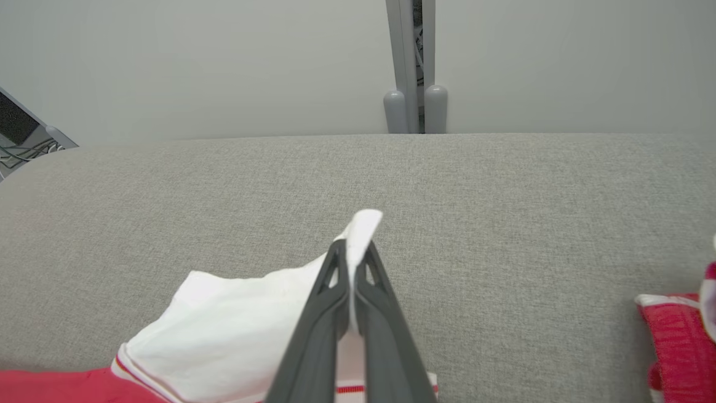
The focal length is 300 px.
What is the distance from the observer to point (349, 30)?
475 millimetres

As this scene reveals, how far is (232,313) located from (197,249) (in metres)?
0.141

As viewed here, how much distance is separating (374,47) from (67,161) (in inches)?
19.41

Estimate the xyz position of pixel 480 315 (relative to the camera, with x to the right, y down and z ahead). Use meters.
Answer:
(0.071, 0.066, 0.173)

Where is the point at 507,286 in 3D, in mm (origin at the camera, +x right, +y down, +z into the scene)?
(90, 51, 182)

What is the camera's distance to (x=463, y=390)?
0.151 metres

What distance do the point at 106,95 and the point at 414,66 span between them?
68.6 centimetres

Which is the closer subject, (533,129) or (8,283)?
(8,283)

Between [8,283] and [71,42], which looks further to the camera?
[71,42]

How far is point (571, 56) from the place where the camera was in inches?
17.62

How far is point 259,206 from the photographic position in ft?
0.863

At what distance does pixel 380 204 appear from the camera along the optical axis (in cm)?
24.0

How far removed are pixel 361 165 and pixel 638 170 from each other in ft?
0.693

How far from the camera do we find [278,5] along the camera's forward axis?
18.22 inches

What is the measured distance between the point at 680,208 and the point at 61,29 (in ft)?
3.022

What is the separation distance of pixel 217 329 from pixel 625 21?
56.7 cm

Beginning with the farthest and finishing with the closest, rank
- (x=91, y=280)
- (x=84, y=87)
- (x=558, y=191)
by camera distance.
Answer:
(x=84, y=87), (x=91, y=280), (x=558, y=191)

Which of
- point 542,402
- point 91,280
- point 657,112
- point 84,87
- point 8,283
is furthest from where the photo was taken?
point 84,87

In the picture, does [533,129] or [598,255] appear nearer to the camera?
[598,255]

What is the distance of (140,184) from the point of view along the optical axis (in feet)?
1.073

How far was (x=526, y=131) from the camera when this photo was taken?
561 millimetres

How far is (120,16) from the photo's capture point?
0.519 meters

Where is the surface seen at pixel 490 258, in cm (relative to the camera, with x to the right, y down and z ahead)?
(8.5, 3.7, 19.6)
